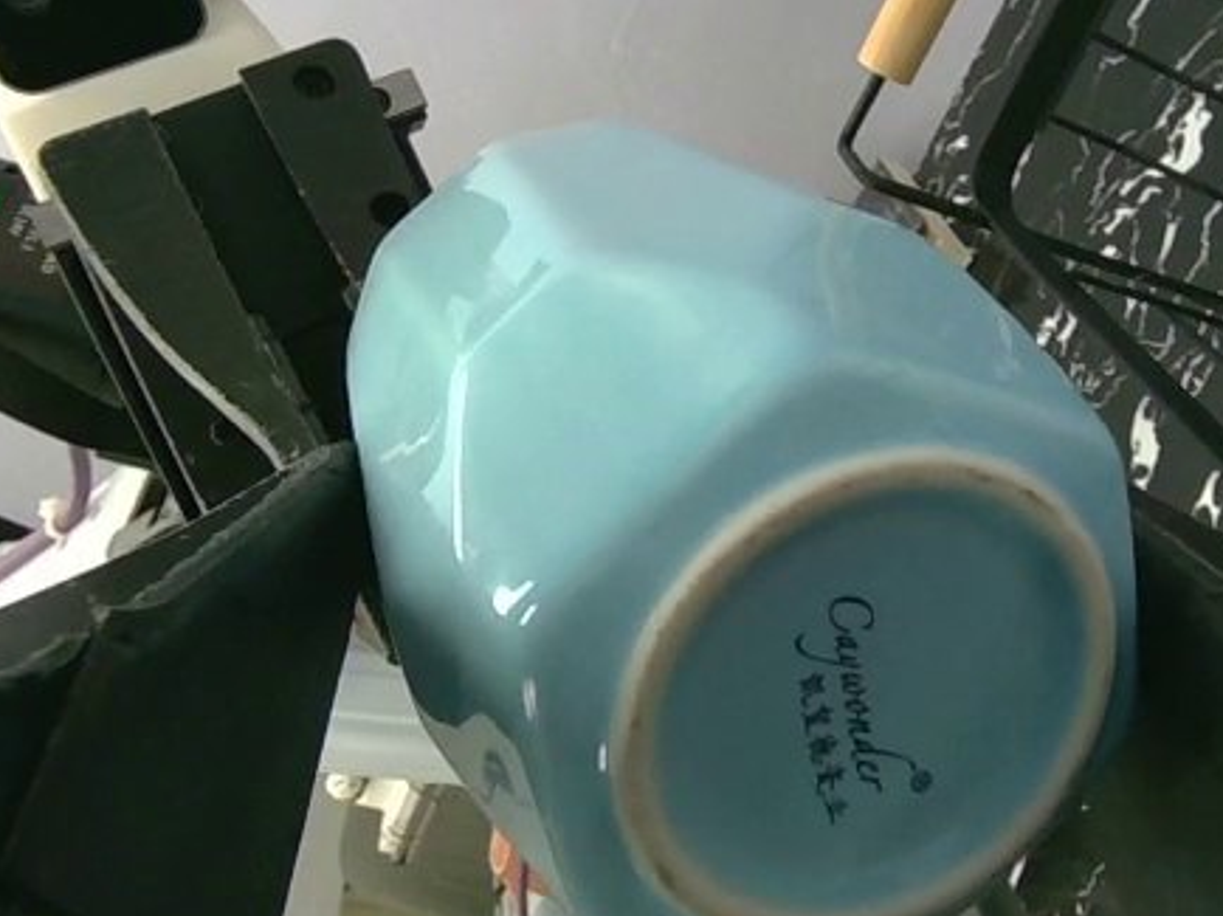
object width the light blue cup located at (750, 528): 7.2 cm
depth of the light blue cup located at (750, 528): 8.9 cm
